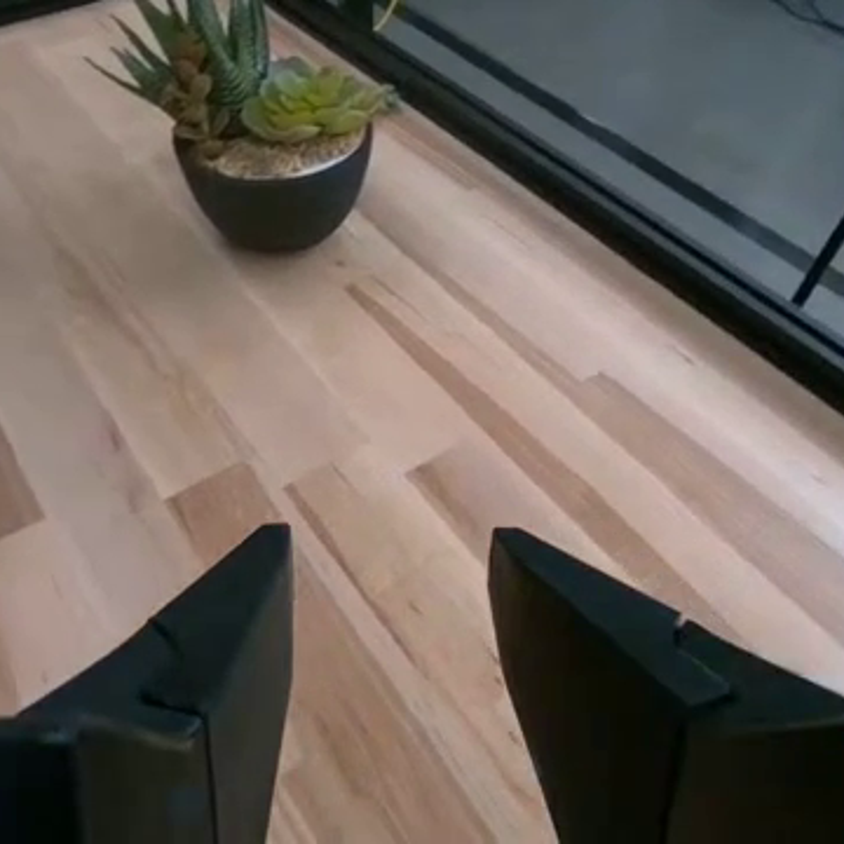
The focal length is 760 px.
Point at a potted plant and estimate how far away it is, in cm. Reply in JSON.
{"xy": [273, 118], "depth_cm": 36.3}
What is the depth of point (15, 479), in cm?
32.1
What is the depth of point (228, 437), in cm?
33.5
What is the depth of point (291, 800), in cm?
24.2
